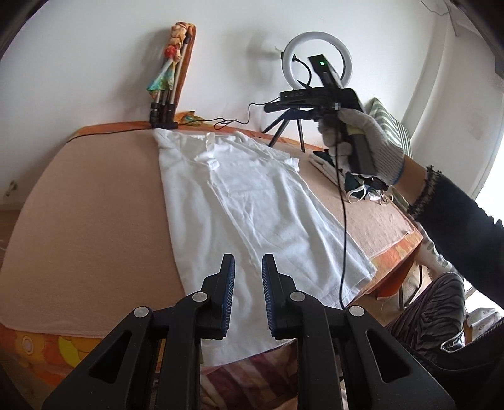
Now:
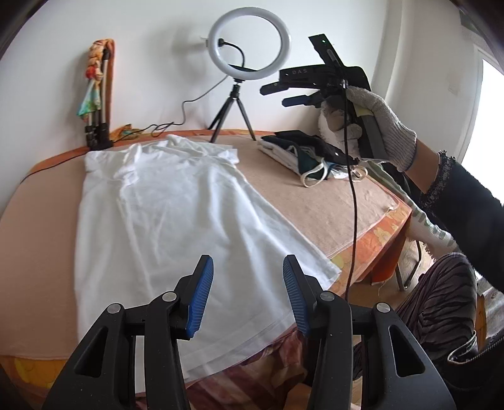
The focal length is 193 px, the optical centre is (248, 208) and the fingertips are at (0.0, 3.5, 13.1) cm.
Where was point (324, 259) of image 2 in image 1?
[367, 259]
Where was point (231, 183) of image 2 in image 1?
[299, 188]
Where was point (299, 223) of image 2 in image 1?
[349, 230]
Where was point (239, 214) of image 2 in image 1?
[312, 215]
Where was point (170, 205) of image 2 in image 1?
[255, 197]
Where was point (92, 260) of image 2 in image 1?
[189, 234]
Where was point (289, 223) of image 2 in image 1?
[344, 229]
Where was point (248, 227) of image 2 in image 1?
[320, 225]
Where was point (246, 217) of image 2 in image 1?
[317, 218]
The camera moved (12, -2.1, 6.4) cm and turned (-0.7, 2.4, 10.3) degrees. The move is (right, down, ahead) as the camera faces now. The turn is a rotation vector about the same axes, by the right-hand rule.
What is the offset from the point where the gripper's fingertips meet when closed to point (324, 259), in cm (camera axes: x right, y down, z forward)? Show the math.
In image 1: (367, 259)
Lens distortion: too large to triangulate
Depth by eye ≈ 26.3 cm
Right of the camera ≈ 11.3 cm
Down from the camera ≈ 7.5 cm
Offset = (right, down, depth) - fingertips = (11.3, 7.5, 26.3) - (0.0, 3.5, 13.1) = (11.3, 4.0, 13.2) cm
If I closed now, would that point be between the fingertips? no
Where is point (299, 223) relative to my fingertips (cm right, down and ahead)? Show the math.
In image 1: (349, 230)
Lens distortion: too large to triangulate
Depth by eye ≈ 32.5 cm
Right of the camera ≈ 8.9 cm
Down from the camera ≈ 2.7 cm
Offset = (right, down, depth) - fingertips = (8.9, 2.7, 32.5) - (0.0, 3.5, 13.1) = (8.9, -0.8, 19.4) cm
If I closed now, would that point be between the fingertips? no
